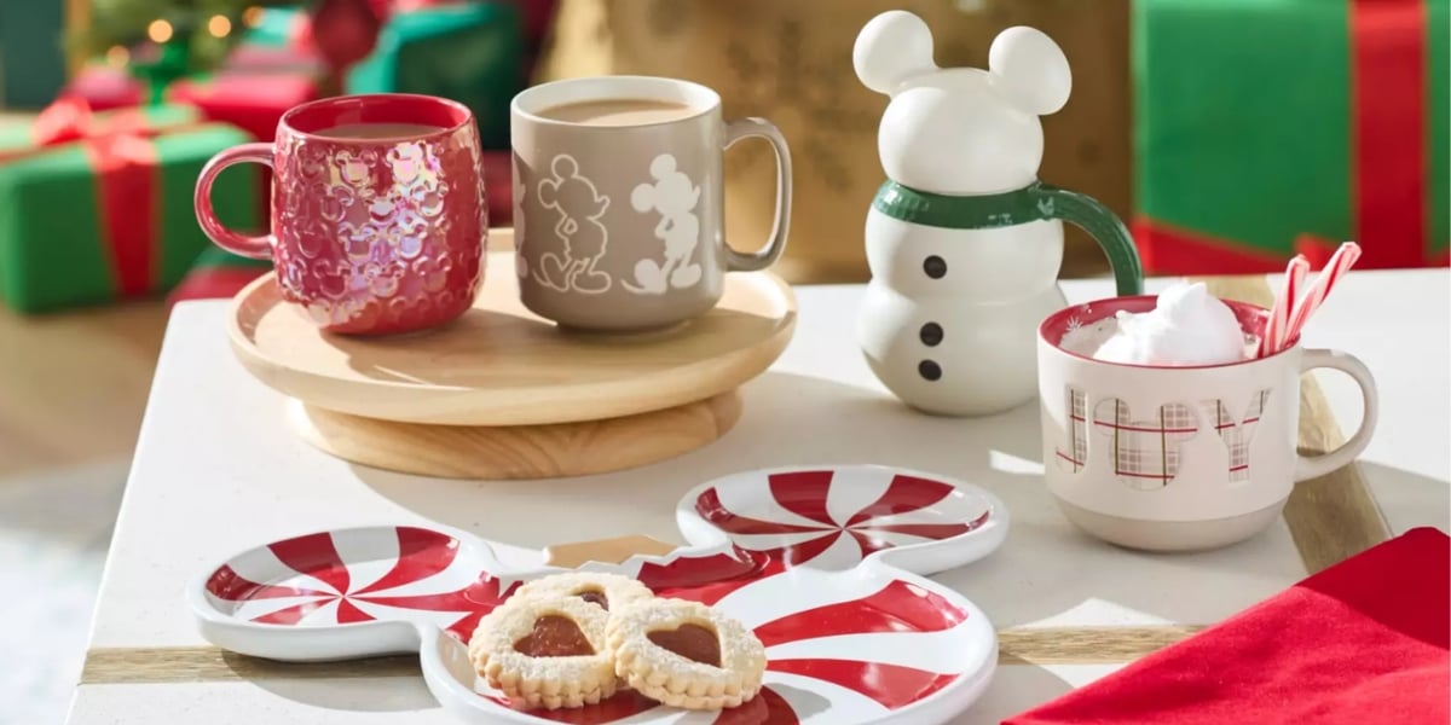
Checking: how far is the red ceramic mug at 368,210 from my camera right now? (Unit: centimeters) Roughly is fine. 119
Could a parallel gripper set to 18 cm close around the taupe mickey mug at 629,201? Yes.
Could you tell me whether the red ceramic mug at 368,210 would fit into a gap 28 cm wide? Yes.
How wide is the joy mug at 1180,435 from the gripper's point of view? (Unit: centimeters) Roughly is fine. 13
